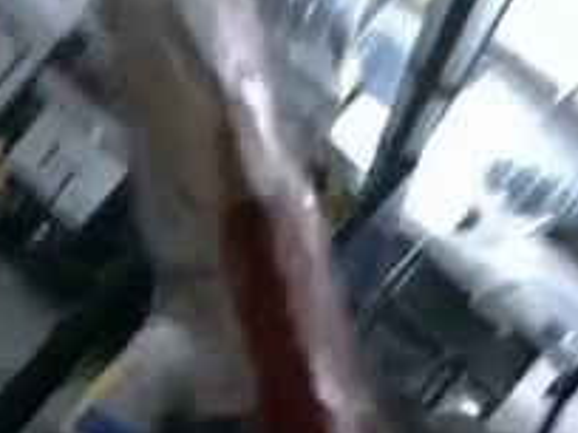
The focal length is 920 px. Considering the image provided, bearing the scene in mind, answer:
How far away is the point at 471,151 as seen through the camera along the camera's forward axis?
13.512 feet

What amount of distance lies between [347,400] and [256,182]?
0.024m

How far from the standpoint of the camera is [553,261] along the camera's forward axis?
411.2cm

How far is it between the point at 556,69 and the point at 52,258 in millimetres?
2777

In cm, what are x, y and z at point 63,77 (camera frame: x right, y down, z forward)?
(-119.7, -72.7, 490.2)

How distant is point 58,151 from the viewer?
4915 millimetres

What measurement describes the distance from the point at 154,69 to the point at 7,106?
16.391 feet

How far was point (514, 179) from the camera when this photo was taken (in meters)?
4.097

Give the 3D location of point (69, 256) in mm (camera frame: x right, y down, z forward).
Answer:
(-1219, 224, 5043)

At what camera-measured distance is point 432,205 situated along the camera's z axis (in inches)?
161.89

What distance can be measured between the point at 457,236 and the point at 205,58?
13.415 feet

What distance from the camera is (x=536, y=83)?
4.060 metres

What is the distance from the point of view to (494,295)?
4.120m

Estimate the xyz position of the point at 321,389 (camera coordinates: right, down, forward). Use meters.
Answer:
(0.003, 0.018, 0.093)

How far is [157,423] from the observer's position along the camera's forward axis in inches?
48.42

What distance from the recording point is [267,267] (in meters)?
0.092
